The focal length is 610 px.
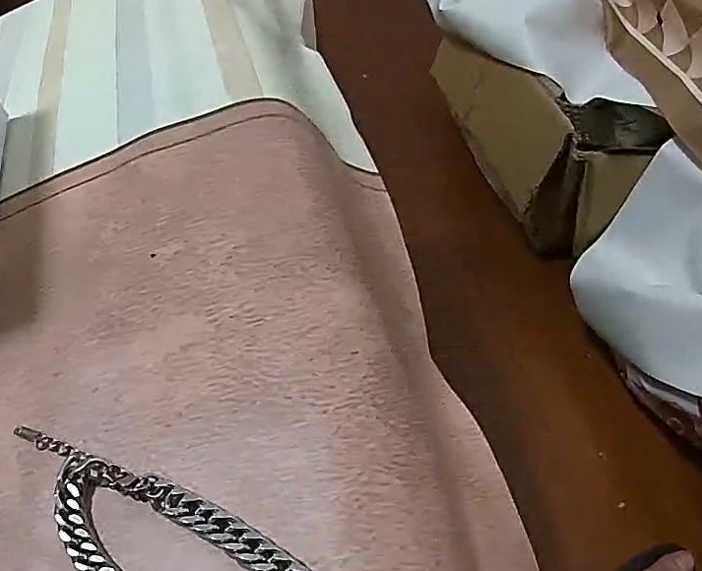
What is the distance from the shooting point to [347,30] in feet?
3.416

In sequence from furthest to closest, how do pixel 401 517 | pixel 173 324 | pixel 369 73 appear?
1. pixel 369 73
2. pixel 173 324
3. pixel 401 517

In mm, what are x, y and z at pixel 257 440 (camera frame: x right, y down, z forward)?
(-24, 39, 148)

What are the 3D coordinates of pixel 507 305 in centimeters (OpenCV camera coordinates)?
(17.7, 1.8, 67.6)

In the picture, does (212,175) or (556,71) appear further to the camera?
(556,71)

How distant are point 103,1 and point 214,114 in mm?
159

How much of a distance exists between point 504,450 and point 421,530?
18.84 inches

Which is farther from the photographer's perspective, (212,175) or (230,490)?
(212,175)

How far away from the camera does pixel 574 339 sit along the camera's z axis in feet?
2.116

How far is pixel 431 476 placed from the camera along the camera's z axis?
0.143 metres

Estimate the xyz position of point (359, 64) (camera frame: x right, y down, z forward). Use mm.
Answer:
(18, -374, 972)

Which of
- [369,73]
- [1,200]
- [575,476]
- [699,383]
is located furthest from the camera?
[369,73]

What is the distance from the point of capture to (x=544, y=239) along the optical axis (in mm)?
674

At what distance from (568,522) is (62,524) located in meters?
0.515

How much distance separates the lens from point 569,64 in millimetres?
600

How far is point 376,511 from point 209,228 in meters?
0.103

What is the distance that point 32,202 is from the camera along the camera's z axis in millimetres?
211

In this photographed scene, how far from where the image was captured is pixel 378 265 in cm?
18.9

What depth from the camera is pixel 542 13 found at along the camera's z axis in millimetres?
609

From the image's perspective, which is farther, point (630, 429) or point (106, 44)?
point (630, 429)

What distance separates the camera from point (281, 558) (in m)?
0.128

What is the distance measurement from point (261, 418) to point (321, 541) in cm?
3.6

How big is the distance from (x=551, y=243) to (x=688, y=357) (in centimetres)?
24.1
